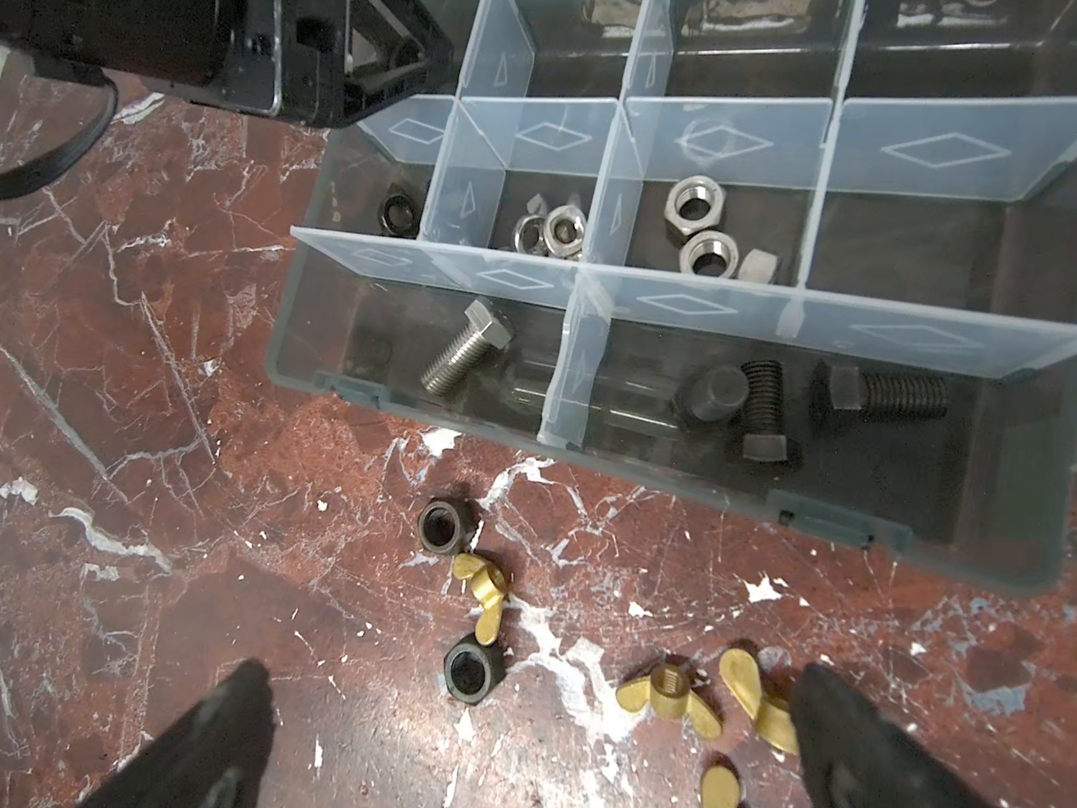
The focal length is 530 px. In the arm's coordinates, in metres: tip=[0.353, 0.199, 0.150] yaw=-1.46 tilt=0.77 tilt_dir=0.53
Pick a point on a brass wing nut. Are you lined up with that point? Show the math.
Brass wing nut: pixel (661, 691)
Where the gripper would land if lowered vertically: (642, 589)
Offset right in the picture ≈ 0.008 m
Offset up in the picture ≈ -0.032 m
Picture right, in the arm's axes = (cos(yaw), sin(yaw)) = (cos(-1.46), sin(-1.46)) = (0.111, -0.994)
Picture up, in the arm's axes = (-sin(yaw), cos(yaw)) = (0.994, 0.111)
Move = offset right × picture right + offset up × picture up = 0.008 × (0.111, -0.994) + (-0.032) × (0.994, 0.111) = (-0.031, -0.012) m
Target = tip + move = (0.353, 0.199) + (-0.031, -0.012) = (0.322, 0.187) m
Length of the move = √((-0.031)² + (-0.012)²) = 0.033 m
Lined up (within 0.02 m)? 0.033 ≥ 0.02, so no
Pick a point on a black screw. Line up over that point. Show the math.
Black screw: pixel (848, 393)
Where the gripper would land if lowered vertically: (642, 589)
Offset right in the picture ≈ 0.080 m
Offset up in the picture ≈ 0.067 m
Picture right, in the arm's axes = (cos(yaw), sin(yaw)) = (cos(-1.46), sin(-1.46)) = (0.111, -0.994)
Picture up, in the arm's axes = (-sin(yaw), cos(yaw)) = (0.994, 0.111)
Move = offset right × picture right + offset up × picture up = 0.080 × (0.111, -0.994) + 0.067 × (0.994, 0.111) = (0.075, -0.072) m
Target = tip + move = (0.353, 0.199) + (0.075, -0.072) = (0.428, 0.127) m
Length of the move = √(0.075² + (-0.072)²) = 0.104 m
Lined up before moving (within 0.02 m)? 0.104 ≥ 0.02, so no
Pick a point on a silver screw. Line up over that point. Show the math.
Silver screw: pixel (485, 335)
Where the gripper would land if lowered vertically: (642, 589)
Offset right in the picture ≈ -0.061 m
Offset up in the picture ≈ 0.103 m
Picture right, in the arm's axes = (cos(yaw), sin(yaw)) = (cos(-1.46), sin(-1.46)) = (0.111, -0.994)
Picture up, in the arm's axes = (-sin(yaw), cos(yaw)) = (0.994, 0.111)
Move = offset right × picture right + offset up × picture up = -0.061 × (0.111, -0.994) + 0.103 × (0.994, 0.111) = (0.096, 0.072) m
Target = tip + move = (0.353, 0.199) + (0.096, 0.072) = (0.449, 0.271) m
Length of the move = √(0.096² + 0.072²) = 0.120 m
Lined up before moving (within 0.02 m)? 0.120 ≥ 0.02, so no
